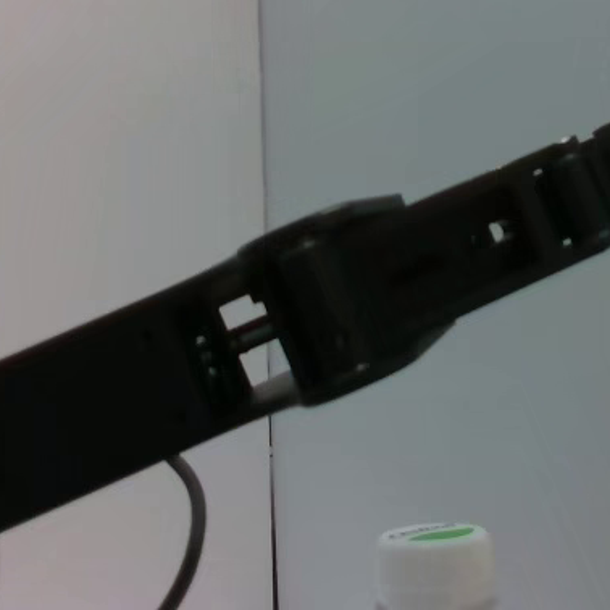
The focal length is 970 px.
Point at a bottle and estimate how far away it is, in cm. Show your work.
Location: (430, 564)
Edges: (376, 566), (494, 566)
Size in pixels = 494 - 376 = 118 px
True size ~ 3.2 cm
Distance from the camera = focal length * true size / size in pixels = 970 * 3.2 / 118 = 26.3 cm
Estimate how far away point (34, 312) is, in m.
0.704
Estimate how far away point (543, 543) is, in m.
0.584
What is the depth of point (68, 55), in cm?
75.0
